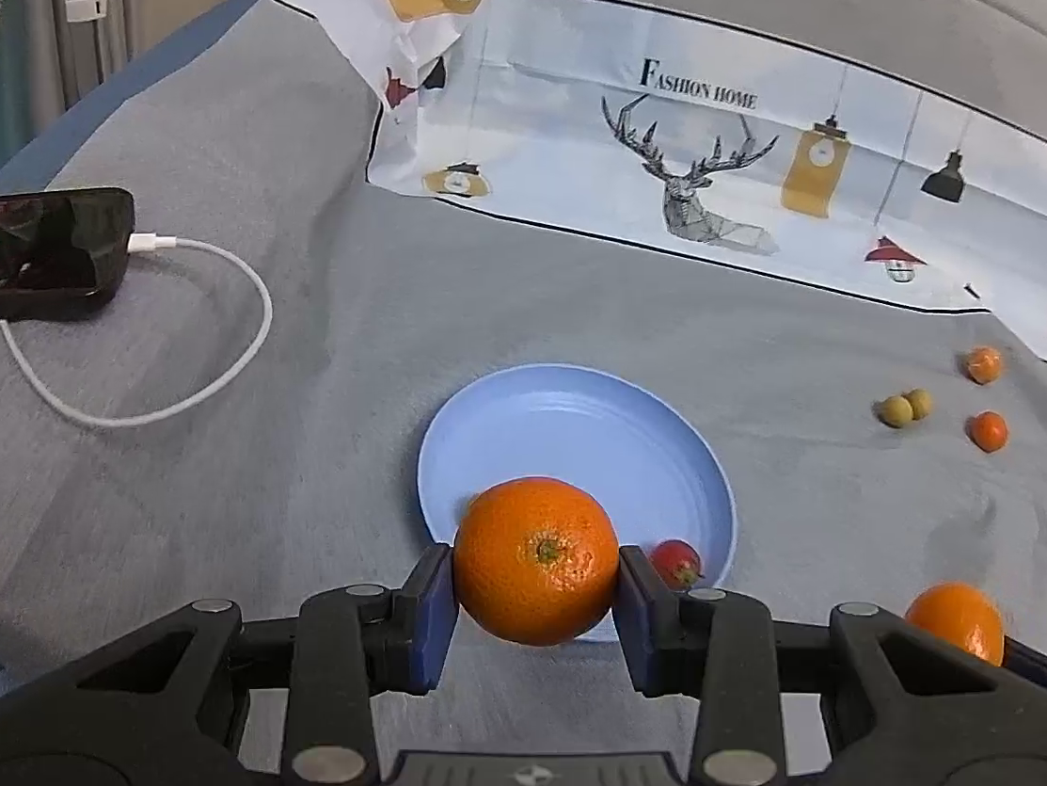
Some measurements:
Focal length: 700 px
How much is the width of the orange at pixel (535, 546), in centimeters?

3.2

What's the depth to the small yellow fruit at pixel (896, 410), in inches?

21.0

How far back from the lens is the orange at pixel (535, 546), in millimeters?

129

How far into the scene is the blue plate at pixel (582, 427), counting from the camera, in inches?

18.2

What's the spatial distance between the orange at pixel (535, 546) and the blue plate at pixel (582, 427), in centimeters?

33.5

